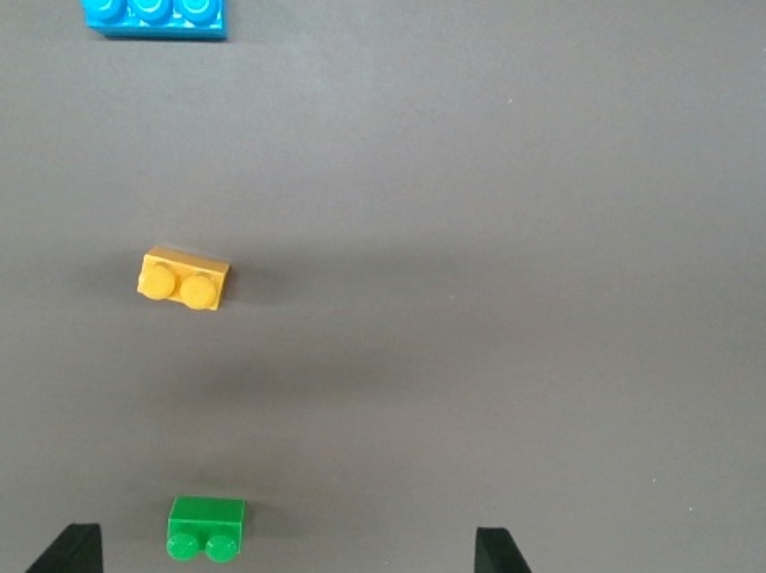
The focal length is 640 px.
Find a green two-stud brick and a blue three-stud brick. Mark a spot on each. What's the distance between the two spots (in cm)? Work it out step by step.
Green two-stud brick: pixel (204, 524), depth ≈ 53.7 cm
Blue three-stud brick: pixel (154, 8), depth ≈ 43.3 cm
Difference across the image ≈ 39.2 cm
Depth difference = 53.7 - 43.3 = 10.4 cm
Straight-line distance = √(difference across the image² + depth difference²) = √(39.2² + 10.4²) = 40.6 cm
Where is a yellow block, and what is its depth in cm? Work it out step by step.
Position in the image: (190, 279)
Edge pixels: (140, 269), (221, 289)
Apparent size = √((221 - 140)² + (289 - 269)²) = 83 px
Real size ≈ 6.1 cm
Distance from the camera = focal length × real size / apparent size = 640 × 6.1 / 83 = 47.0 cm
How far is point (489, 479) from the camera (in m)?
0.589
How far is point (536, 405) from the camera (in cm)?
57.3
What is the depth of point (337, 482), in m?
0.579
